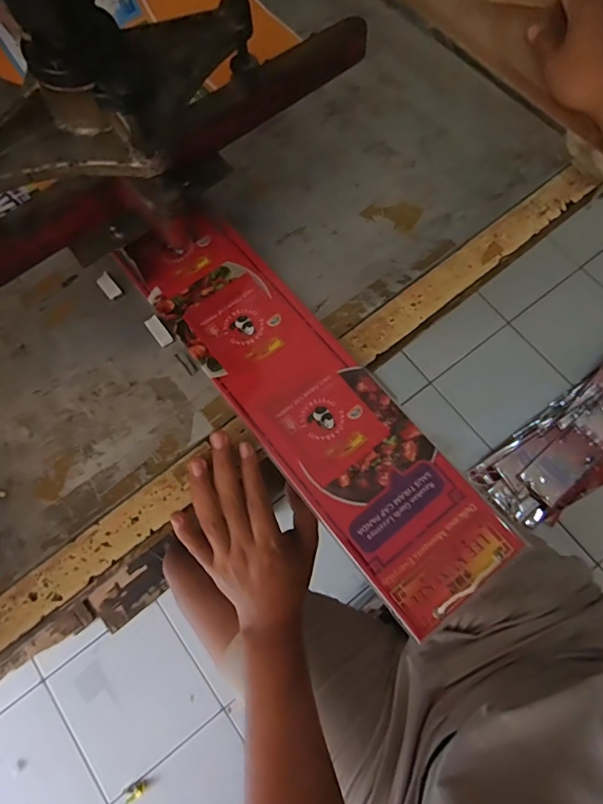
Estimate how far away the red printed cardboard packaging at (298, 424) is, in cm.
40.5
